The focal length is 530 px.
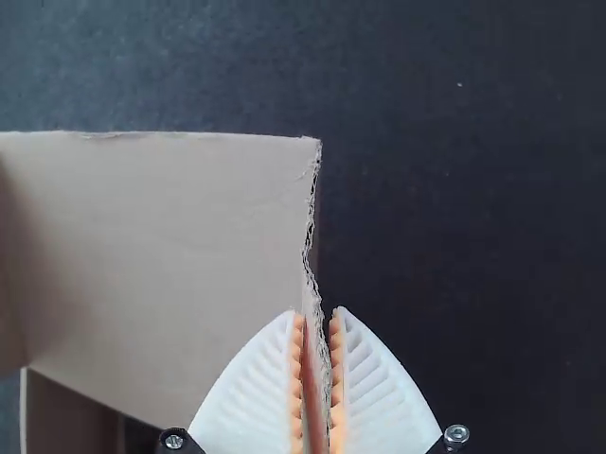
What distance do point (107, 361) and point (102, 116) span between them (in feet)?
0.749

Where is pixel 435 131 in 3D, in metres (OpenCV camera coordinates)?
(0.071, -0.060, 0.284)

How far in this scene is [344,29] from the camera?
31.2 cm

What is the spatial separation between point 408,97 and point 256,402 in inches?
8.88

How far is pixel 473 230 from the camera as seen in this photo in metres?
0.269

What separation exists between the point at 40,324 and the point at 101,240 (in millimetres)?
67

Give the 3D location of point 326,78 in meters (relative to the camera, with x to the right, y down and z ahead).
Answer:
(0.010, -0.099, 0.310)

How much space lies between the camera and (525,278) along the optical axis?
25.6 cm

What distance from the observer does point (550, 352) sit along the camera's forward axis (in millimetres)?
244

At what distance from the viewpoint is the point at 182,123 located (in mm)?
338

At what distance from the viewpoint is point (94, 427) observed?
0.279 metres

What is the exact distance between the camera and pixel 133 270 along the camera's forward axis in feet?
0.625

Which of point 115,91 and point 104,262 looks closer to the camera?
point 104,262

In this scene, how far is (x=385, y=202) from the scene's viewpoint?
0.939 feet

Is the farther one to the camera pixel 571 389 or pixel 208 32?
pixel 208 32

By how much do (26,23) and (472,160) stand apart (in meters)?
0.473

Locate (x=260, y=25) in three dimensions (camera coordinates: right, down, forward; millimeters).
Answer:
(-34, -148, 333)

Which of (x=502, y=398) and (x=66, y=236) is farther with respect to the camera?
(x=502, y=398)

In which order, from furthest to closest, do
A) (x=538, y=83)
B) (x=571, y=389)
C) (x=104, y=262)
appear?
(x=538, y=83), (x=571, y=389), (x=104, y=262)

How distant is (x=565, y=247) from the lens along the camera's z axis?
0.823ft

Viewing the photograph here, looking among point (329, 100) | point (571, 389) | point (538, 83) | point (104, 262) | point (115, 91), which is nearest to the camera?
point (104, 262)

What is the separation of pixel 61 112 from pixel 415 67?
0.948ft

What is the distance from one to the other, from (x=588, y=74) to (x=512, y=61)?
0.167 feet
